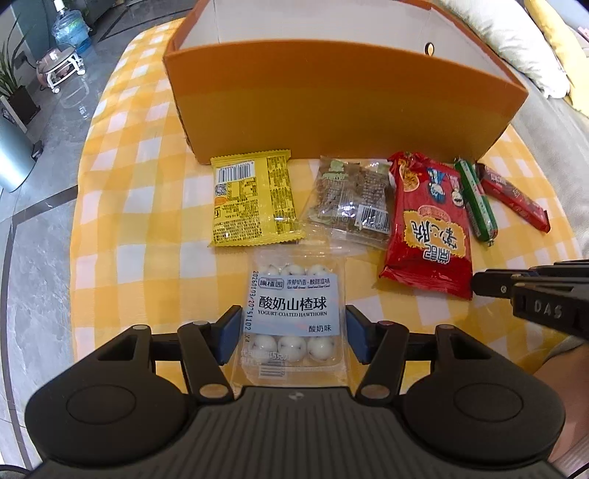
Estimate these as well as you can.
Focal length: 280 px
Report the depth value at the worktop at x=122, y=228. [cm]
19.8 centimetres
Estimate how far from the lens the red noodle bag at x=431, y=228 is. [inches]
7.2 inches
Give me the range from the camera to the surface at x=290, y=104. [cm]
17.8 centimetres
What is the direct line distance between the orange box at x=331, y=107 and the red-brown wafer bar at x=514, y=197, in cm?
21.2 centimetres
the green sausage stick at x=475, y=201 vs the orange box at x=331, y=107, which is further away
The green sausage stick
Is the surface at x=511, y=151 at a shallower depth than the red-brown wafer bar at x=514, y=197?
Nope
